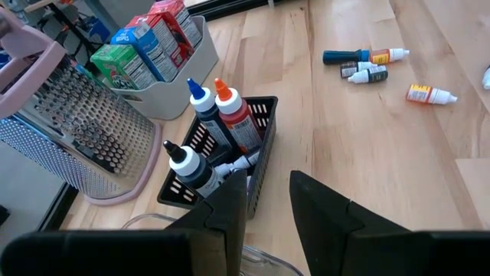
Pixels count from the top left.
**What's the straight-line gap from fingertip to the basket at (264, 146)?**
I estimate 167 mm.

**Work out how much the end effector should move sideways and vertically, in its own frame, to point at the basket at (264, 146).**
It's 9 mm to the right and 45 mm down.

